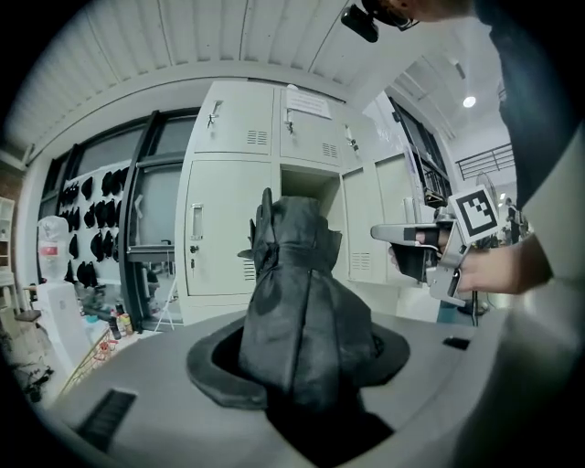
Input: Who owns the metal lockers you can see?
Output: I can't tell from the photo who owns the lockers.
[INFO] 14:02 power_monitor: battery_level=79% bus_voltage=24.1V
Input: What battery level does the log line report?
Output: 79%
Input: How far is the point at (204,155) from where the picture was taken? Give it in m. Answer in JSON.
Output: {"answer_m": 0.362}
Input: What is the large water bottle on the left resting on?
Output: A white water dispenser
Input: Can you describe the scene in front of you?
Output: I see an indoor room with pale metal lockers in the middle and a dark, folded-looking object in front of them. On the left are a water dispenser and a board with many black items hanging on it, near dark-framed windows. On the right, a person is holding a device with a black-and-white square marker on it.
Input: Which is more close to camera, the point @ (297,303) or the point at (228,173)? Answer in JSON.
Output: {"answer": "point @ (297,303)"}
